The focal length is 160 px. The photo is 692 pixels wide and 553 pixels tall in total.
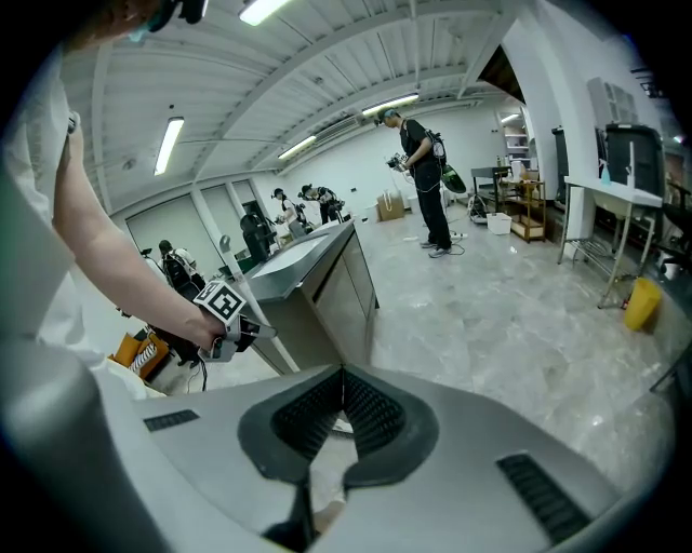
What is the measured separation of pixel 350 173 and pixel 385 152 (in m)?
1.088

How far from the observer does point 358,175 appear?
406.5 centimetres

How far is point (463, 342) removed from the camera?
81.8cm

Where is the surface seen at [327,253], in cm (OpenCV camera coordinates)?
(-6.9, -10.7, 57.7)

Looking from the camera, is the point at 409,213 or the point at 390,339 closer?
the point at 390,339

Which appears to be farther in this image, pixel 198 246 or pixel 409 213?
pixel 409 213

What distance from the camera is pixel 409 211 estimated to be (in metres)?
4.113

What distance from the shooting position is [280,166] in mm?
4139

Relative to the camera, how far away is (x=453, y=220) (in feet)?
8.273

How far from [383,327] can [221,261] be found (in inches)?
150.36

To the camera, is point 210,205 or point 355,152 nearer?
point 210,205

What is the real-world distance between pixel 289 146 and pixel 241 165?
51.32 inches

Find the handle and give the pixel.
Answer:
(279, 351)

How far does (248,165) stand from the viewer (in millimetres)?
3332

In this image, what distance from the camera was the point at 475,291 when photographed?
3.608 ft

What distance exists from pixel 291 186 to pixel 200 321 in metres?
5.694

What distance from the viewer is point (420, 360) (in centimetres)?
84.4

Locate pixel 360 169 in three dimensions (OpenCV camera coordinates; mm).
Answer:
(385, -3138, 3956)
